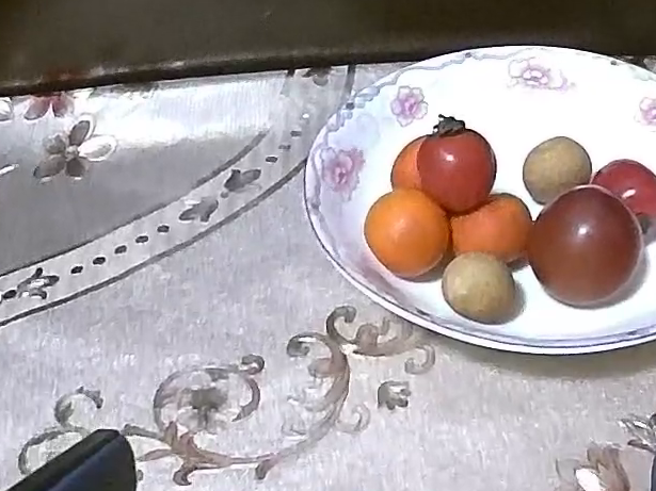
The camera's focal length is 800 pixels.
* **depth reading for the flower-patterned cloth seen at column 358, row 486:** 242mm.
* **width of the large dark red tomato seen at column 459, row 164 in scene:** 30mm.
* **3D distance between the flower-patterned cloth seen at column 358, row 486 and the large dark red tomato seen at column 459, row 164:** 116mm.
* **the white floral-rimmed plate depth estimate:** 359mm.
